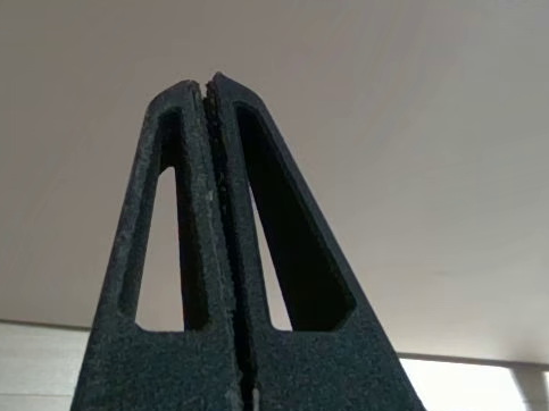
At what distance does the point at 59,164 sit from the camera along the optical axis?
72.7 cm

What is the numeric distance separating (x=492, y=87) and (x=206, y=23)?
0.837 ft

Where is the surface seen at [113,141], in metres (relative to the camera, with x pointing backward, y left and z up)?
(-0.706, 0.160, 0.063)

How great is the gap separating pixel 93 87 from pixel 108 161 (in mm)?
93

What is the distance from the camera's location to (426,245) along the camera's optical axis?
2.699 feet

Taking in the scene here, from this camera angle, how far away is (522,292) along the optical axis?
881 mm

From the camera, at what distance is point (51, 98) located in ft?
2.19

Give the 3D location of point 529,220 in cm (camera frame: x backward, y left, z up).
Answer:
(-79.9, -24.6, -1.2)

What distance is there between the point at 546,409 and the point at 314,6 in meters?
0.60

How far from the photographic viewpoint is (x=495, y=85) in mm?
674

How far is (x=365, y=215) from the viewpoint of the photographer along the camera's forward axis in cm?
78.7

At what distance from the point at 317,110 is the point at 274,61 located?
0.220 ft

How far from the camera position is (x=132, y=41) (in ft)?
2.05

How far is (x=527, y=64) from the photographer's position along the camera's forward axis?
658 mm

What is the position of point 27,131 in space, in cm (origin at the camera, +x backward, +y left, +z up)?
(-69.3, 24.3, 7.2)

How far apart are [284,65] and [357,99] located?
7.6cm

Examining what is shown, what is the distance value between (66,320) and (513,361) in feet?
1.80

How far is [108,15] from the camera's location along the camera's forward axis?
604 mm
